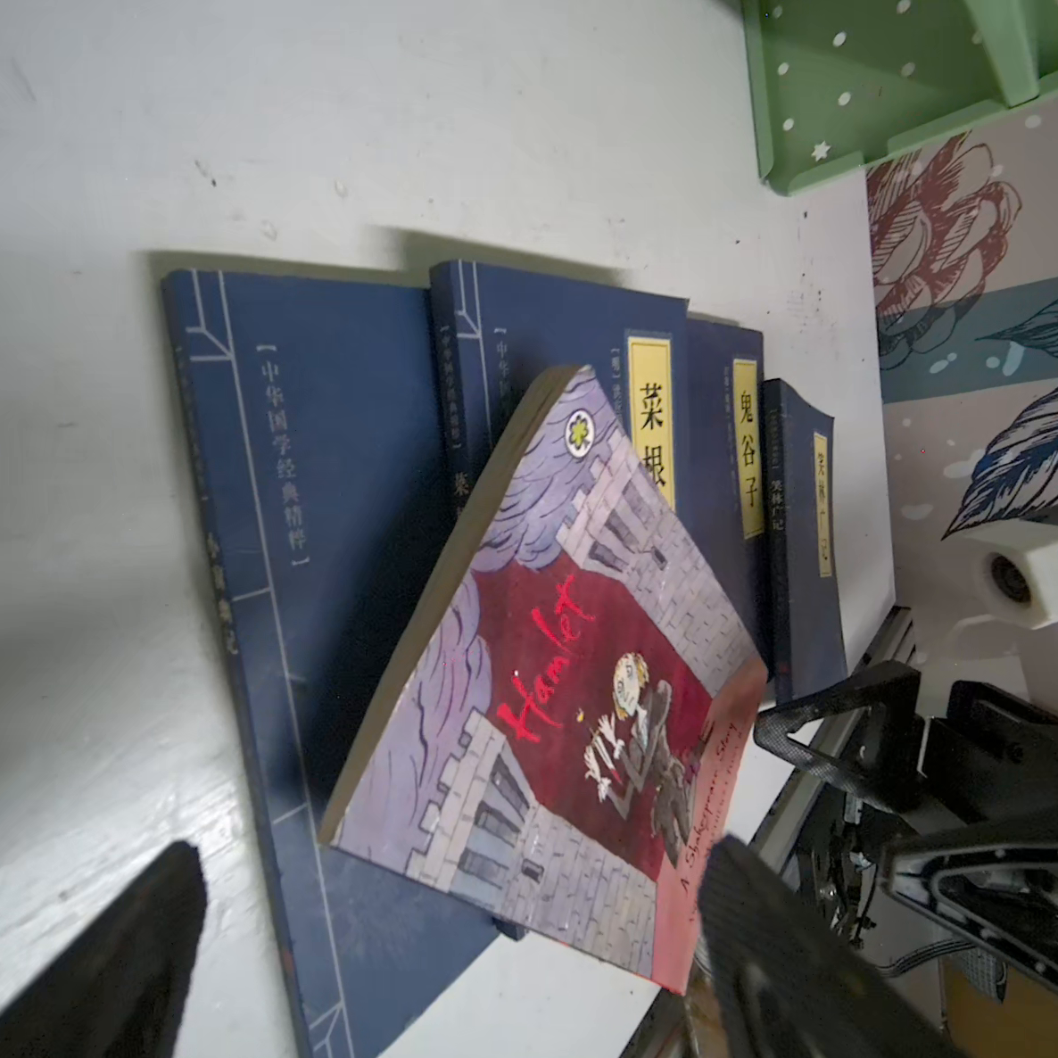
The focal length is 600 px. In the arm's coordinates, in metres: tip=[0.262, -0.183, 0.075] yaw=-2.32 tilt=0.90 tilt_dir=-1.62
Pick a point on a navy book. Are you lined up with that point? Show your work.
Navy book: at (302, 359)
Going straight down, the gripper lands at: (266, 776)
Error right in the picture ~ 0.006 m
Error up in the picture ~ 0.090 m
Picture right, in the arm's axes = (cos(yaw), sin(yaw)) = (cos(-2.32), sin(-2.32)) = (-0.681, -0.732)
Picture up, in the arm's axes = (-sin(yaw), cos(yaw)) = (0.732, -0.681)
Move = error right * picture right + error up * picture up = 0.006 * (-0.681, -0.732) + 0.090 * (0.732, -0.681) = (0.062, -0.066) m
New position = tip + move = (0.262, -0.183) + (0.062, -0.066) = (0.324, -0.249) m
Distance to move = sqrt(0.062**2 + (-0.066)**2) = 0.091 m
Lined up (within 0.02 m)? 0.091 >= 0.02, so no
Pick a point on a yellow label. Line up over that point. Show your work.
Yellow label: at (748, 440)
Going straight down, the gripper lands at: (266, 776)
Error right in the picture ~ 0.283 m
Error up in the picture ~ 0.107 m
Picture right, in the arm's axes = (cos(yaw), sin(yaw)) = (cos(-2.32), sin(-2.32)) = (-0.681, -0.732)
Picture up, in the arm's axes = (-sin(yaw), cos(yaw)) = (0.732, -0.681)
Move = error right * picture right + error up * picture up = 0.283 * (-0.681, -0.732) + 0.107 * (0.732, -0.681) = (-0.114, -0.280) m
New position = tip + move = (0.262, -0.183) + (-0.114, -0.280) = (0.148, -0.463) m
Distance to move = sqrt((-0.114)**2 + (-0.280)**2) = 0.302 m
Already lined up (within 0.02 m)? 0.302 >= 0.02, so no
